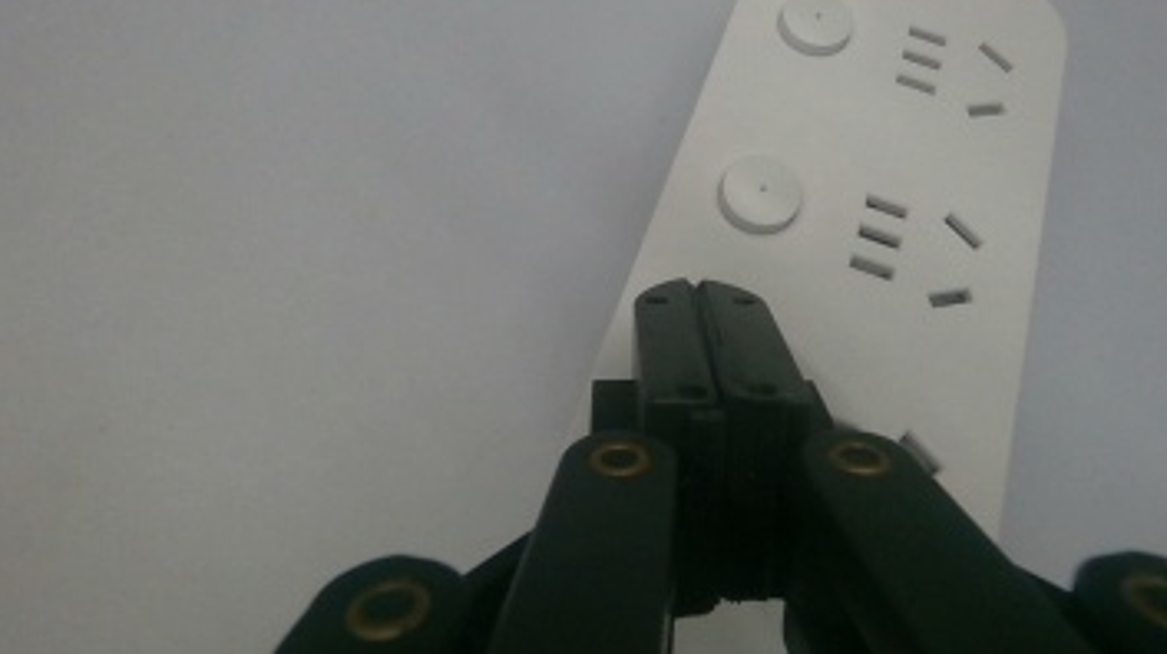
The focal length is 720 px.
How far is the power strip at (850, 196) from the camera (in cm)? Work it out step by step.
Actual size ~ 6.5 cm
Opposite edges: (689, 133), (1033, 268)
Apparent size = sqrt((1033 - 689)**2 + (268 - 133)**2) = 370 px
Depth = focal length * actual size / apparent size = 720 * 6.5 / 370 = 12.6 cm
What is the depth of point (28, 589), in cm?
12.4
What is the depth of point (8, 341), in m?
0.140
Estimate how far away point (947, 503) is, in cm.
6.3
